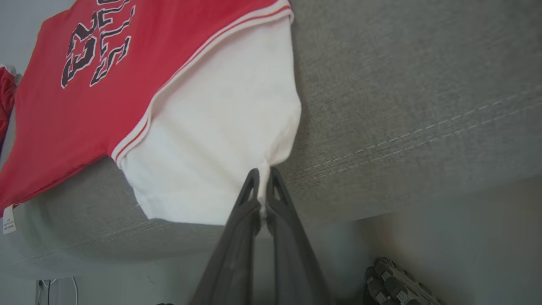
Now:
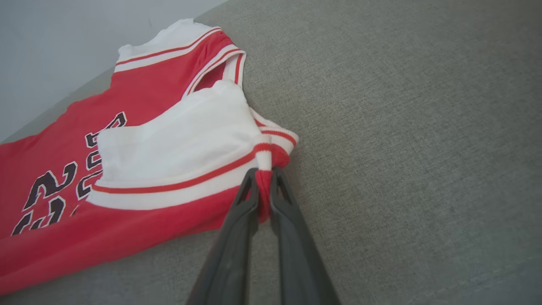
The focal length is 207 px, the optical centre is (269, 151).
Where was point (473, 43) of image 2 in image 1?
out of view
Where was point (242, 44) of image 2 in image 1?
out of view
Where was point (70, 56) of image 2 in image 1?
out of view
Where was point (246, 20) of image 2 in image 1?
out of view
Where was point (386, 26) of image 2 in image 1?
out of view
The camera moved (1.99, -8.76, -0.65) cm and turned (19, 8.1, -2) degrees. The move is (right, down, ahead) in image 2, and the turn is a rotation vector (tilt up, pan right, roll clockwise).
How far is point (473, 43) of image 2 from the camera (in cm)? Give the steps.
Same point in image 1: out of view, so can't triangulate
Depth ≈ 14.0 cm
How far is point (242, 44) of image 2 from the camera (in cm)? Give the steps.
Same point in image 1: out of view, so can't triangulate
Depth ≈ 21.7 cm
